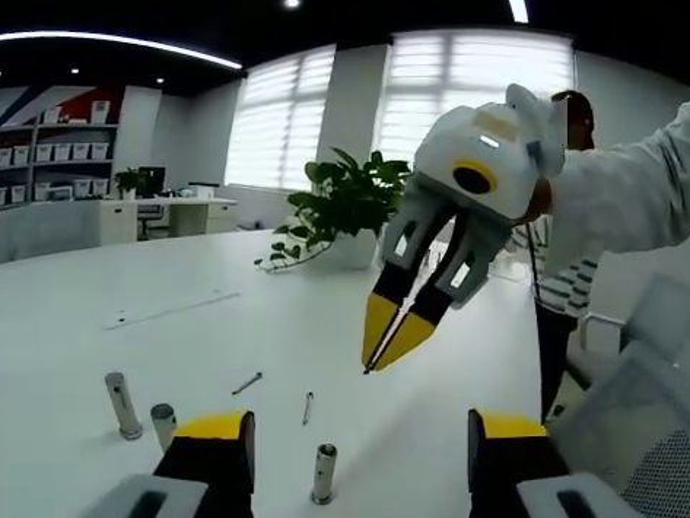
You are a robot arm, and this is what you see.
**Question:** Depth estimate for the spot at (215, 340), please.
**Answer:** Maybe 16.0 in.

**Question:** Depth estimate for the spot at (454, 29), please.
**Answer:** Maybe 84.0 in.

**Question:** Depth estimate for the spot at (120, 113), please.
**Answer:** Maybe 142.6 in.

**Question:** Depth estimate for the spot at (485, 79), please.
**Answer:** Maybe 82.6 in.

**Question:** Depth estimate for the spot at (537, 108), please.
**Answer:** Maybe 5.2 in.

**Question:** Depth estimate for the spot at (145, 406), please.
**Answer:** Maybe 9.6 in.

